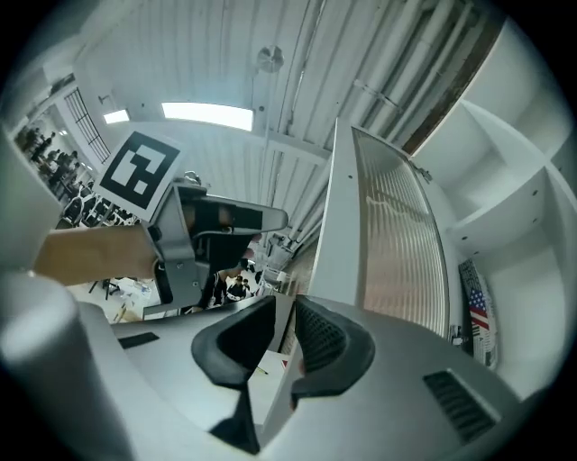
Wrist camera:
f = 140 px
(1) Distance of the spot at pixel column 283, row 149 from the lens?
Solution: 4.3 feet
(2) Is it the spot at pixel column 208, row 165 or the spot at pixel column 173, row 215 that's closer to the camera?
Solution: the spot at pixel column 173, row 215
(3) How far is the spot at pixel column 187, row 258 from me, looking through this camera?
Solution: 0.3 feet
